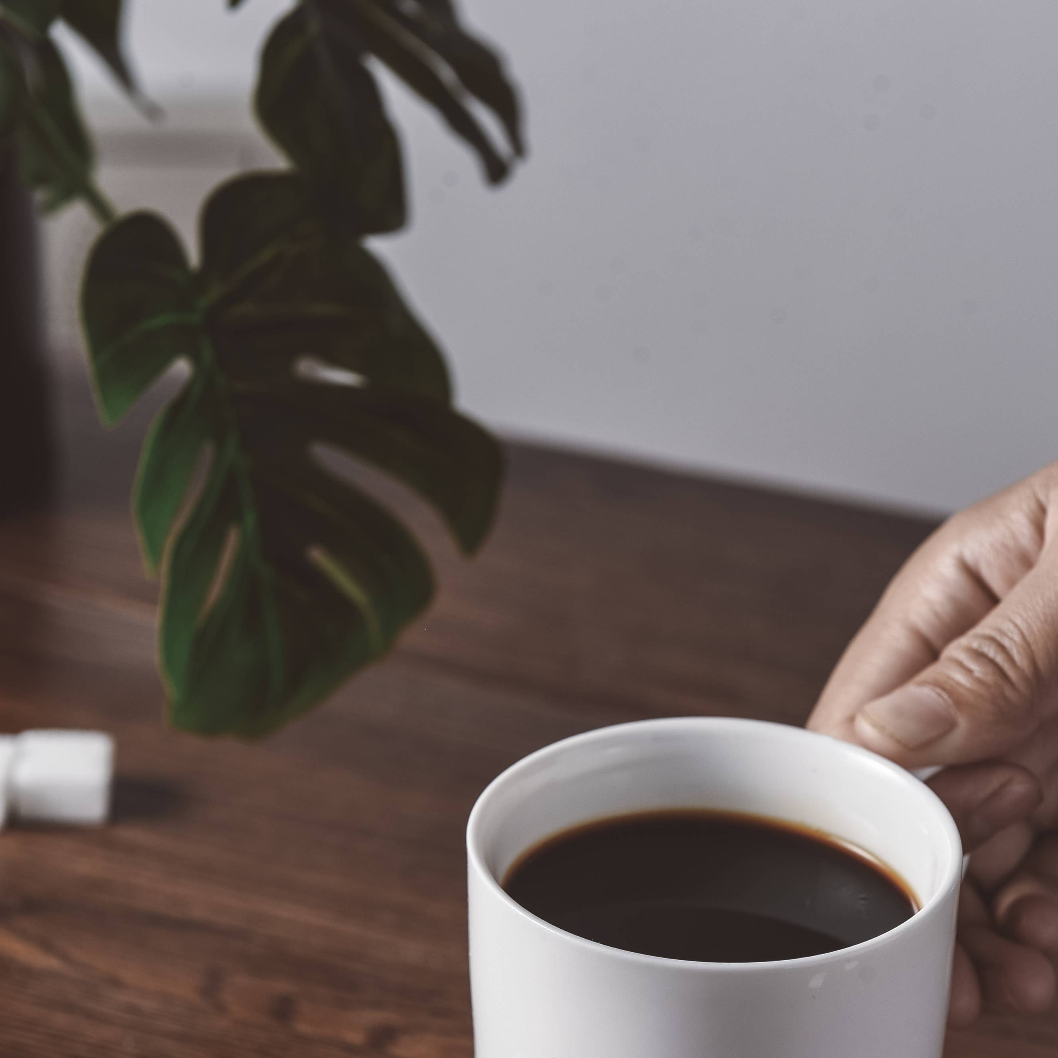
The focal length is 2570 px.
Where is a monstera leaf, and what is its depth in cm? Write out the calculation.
Location: (265, 441)
Edge pixels: (238, 178), (313, 703)
Apparent span = √((313 - 238)² + (703 - 178)²) = 530 px
Physical span ≈ 13.5 cm
Depth = focal length · physical span / apparent span = 2570 · 13.5 / 530 = 65.5 cm
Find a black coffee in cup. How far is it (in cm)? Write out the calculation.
Location: (708, 885)
Edge pixels: (508, 875), (915, 903)
Apparent span = √((915 - 508)² + (903 - 875)²) = 408 px
Physical span ≈ 7.5 cm
Depth = focal length · physical span / apparent span = 2570 · 7.5 / 408 = 47.2 cm
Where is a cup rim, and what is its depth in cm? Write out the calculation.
Location: (713, 966)
Edge pixels: (470, 826), (960, 865)
Apparent span = √((960 - 470)² + (865 - 826)²) = 492 px
Physical span ≈ 8.5 cm
Depth = focal length · physical span / apparent span = 2570 · 8.5 / 492 = 44.4 cm
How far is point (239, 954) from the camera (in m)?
0.612
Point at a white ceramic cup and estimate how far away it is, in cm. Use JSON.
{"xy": [693, 1028], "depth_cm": 42.1}
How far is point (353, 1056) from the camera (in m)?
0.576
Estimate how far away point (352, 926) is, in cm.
62.6
